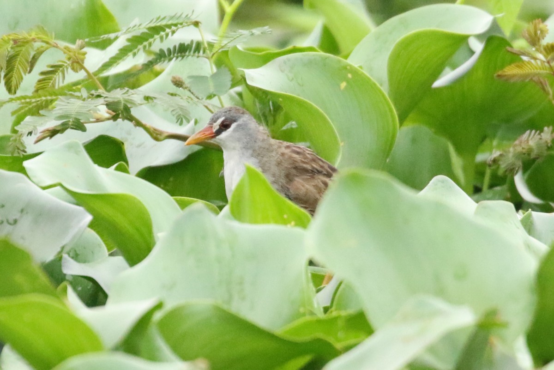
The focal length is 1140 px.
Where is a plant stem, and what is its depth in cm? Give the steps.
Position in the image: (168, 134)
Opposite edges: (133, 123), (220, 149)
Size in the image = √((220 − 133)² + (149 − 123)²) = 91 px
Actual size ≈ 6.6 cm
Depth = focal length × actual size ÷ size in the image = 1140 × 6.6 ÷ 91 = 82.7 cm
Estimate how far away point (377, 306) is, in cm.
53.8
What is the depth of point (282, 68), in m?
0.791
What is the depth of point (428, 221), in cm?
53.6
